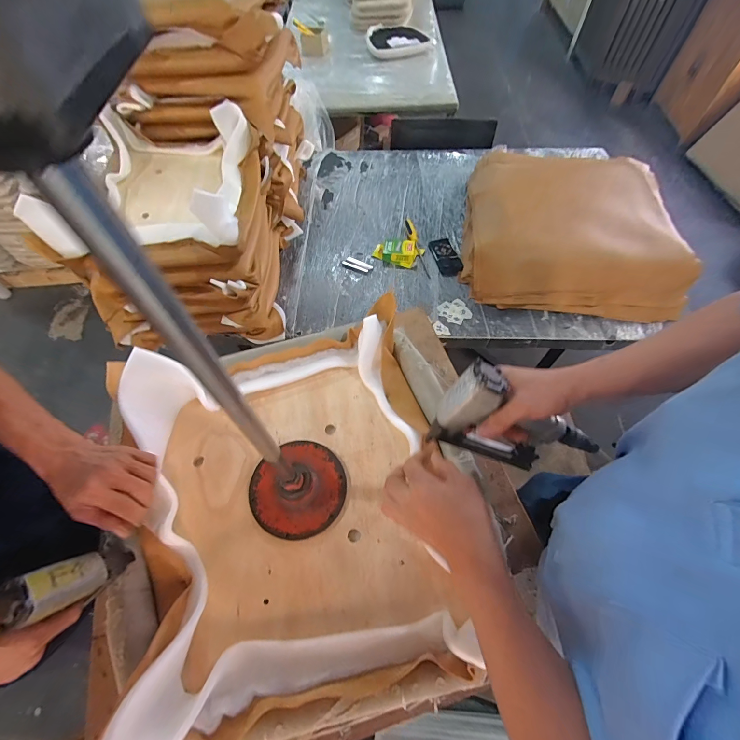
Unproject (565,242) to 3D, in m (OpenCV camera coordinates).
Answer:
(0.598, -0.388, 1.093)

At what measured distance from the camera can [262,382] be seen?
24.59 inches

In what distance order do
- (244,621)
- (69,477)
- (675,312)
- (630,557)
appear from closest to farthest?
1. (630,557)
2. (69,477)
3. (244,621)
4. (675,312)

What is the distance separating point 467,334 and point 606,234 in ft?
1.686

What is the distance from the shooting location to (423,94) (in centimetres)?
223.2

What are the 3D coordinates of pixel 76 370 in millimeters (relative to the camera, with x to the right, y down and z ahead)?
(-1779, 8, 2044)

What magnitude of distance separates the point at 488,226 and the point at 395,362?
0.708m

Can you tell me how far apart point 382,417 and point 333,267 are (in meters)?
0.839

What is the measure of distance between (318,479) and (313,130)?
2.222 metres

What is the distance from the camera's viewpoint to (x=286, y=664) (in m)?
0.410

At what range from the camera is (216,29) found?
87.3cm

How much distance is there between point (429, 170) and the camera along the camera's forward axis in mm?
1531

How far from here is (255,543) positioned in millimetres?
487

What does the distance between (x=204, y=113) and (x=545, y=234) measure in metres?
1.076

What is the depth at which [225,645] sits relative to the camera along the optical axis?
0.420m

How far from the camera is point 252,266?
3.026ft

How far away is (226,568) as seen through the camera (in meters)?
0.467

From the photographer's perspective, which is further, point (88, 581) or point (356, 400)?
point (356, 400)

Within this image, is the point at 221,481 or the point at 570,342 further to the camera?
the point at 570,342

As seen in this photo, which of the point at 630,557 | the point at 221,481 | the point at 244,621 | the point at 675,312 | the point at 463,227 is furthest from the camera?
the point at 463,227

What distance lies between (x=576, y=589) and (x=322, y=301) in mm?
1029

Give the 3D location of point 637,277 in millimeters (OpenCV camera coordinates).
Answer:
(797, -272, 1064)

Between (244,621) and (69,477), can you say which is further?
(244,621)
